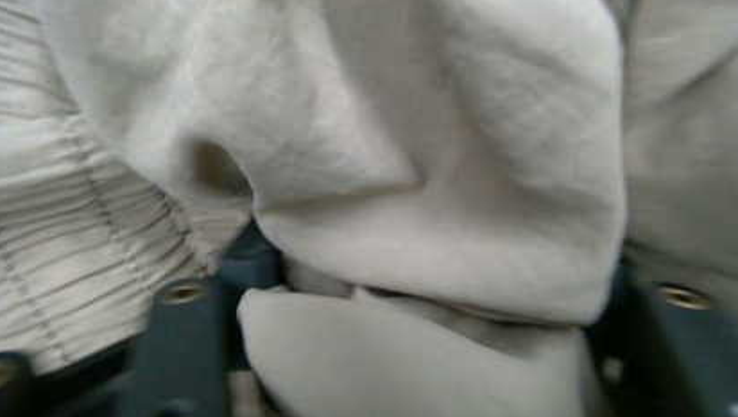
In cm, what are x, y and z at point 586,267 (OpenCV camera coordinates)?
(4.0, 1.1, 7.0)

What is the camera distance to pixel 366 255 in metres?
0.079

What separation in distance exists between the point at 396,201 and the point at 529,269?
0.028 metres

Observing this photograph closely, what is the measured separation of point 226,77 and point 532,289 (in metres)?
0.071

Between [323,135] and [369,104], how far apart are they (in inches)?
0.42

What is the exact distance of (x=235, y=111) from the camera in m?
0.078

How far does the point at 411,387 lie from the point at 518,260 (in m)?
0.029

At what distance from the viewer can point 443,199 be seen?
0.075 m

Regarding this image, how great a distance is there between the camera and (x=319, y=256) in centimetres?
8.3

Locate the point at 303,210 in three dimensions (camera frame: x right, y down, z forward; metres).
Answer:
(-0.014, 0.000, 0.084)

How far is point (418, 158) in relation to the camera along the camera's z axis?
7.6 cm

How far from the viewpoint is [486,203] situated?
0.072 m

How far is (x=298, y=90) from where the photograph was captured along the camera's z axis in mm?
75

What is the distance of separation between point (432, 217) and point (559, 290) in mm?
26

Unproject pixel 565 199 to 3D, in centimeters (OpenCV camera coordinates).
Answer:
(3.4, -0.2, 6.8)

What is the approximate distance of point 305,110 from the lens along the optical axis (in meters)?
0.075

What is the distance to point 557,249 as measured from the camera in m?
0.070
